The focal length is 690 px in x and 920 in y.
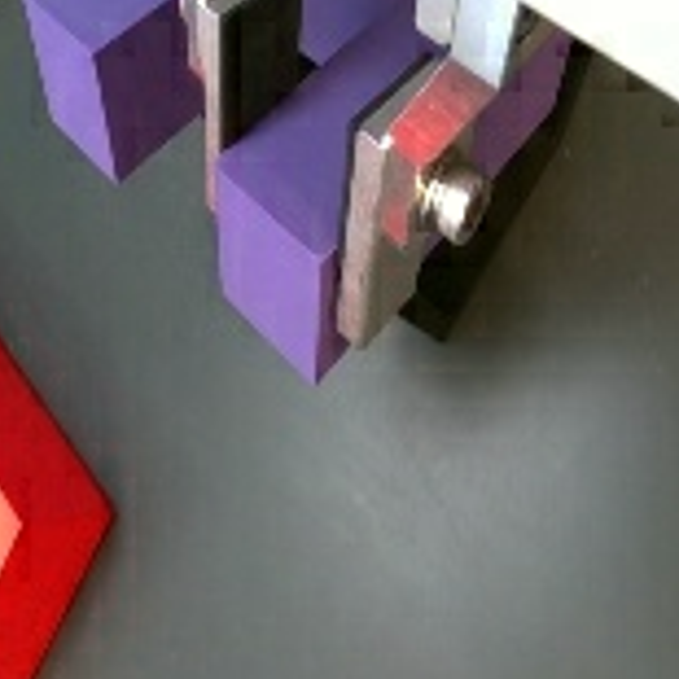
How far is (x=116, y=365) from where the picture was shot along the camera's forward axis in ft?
0.907

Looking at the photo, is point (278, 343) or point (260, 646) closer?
point (278, 343)

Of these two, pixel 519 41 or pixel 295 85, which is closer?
pixel 519 41

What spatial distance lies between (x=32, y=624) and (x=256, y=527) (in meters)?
0.096

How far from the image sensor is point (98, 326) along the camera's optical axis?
0.922ft

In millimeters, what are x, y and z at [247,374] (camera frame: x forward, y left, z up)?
(255, 35, -10)

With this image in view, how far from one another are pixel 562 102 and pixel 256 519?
5.69 inches

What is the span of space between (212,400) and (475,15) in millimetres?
176

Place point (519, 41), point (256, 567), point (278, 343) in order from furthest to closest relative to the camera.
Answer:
1. point (256, 567)
2. point (278, 343)
3. point (519, 41)

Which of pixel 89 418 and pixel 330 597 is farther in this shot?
pixel 89 418

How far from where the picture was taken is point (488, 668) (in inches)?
8.55

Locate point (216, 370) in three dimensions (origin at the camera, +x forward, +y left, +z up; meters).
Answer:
(0.260, 0.047, -0.009)

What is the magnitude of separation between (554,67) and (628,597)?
0.114m

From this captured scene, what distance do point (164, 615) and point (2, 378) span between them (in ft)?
0.338

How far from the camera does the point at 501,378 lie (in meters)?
0.224

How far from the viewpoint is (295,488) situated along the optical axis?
24.4 centimetres

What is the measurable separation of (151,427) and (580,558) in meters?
0.159

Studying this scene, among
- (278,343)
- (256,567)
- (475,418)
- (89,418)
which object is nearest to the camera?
(278,343)

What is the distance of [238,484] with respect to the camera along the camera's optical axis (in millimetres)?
252

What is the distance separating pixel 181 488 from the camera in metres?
0.261

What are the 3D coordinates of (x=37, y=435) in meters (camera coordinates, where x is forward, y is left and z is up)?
(0.265, 0.122, -0.029)

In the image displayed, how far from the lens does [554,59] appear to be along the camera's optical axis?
18.7 centimetres

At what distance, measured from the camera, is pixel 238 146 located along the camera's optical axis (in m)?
0.153
